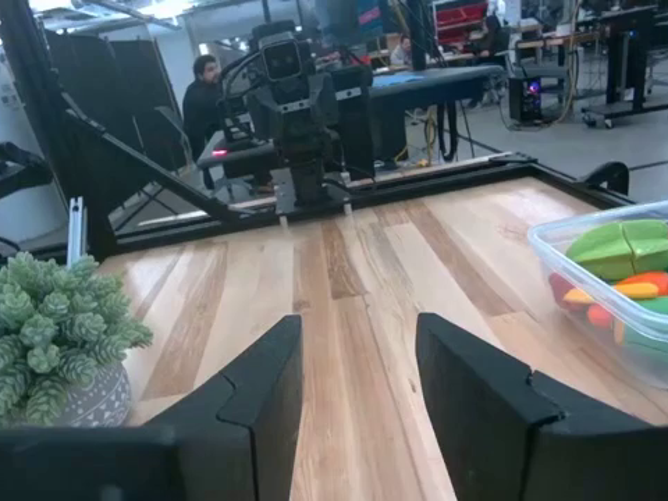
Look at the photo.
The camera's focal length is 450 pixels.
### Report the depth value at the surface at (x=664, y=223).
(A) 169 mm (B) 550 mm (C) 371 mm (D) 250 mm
(C)

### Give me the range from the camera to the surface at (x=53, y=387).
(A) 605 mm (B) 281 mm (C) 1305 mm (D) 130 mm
(B)

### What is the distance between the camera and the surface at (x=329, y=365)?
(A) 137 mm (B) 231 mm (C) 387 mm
(C)

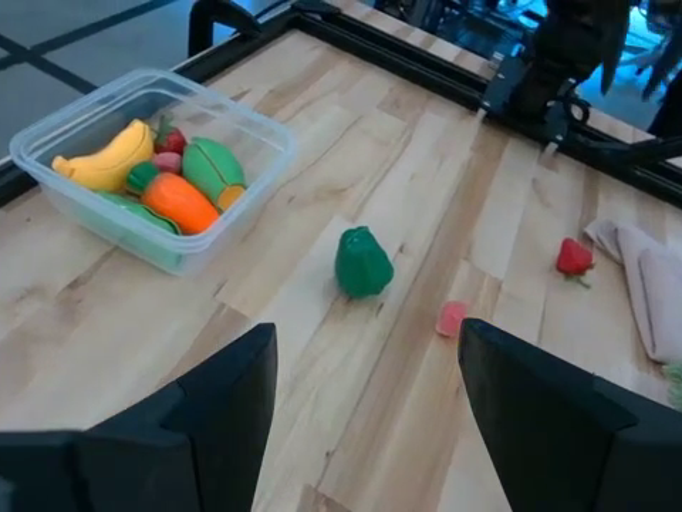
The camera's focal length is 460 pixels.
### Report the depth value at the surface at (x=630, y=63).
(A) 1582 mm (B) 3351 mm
(B)

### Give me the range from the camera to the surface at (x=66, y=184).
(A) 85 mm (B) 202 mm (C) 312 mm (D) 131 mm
(C)

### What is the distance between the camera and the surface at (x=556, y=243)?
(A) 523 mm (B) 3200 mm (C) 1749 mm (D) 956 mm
(A)

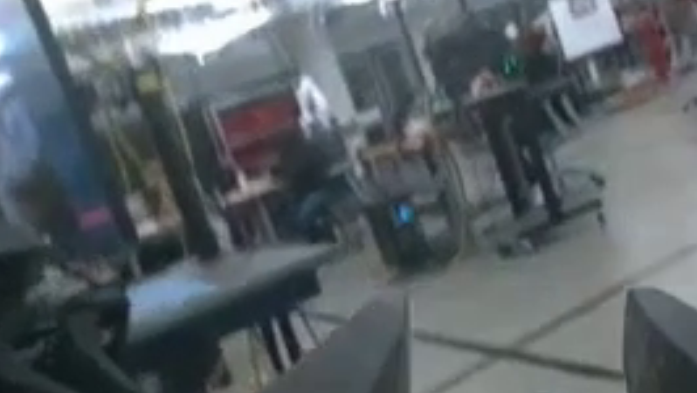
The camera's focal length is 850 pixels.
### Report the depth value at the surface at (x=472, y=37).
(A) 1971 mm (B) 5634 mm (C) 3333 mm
(B)

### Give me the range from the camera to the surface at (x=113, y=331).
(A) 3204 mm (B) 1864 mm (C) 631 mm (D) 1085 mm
(C)

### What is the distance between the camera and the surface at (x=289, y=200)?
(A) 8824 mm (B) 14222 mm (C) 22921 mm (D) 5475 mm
(D)

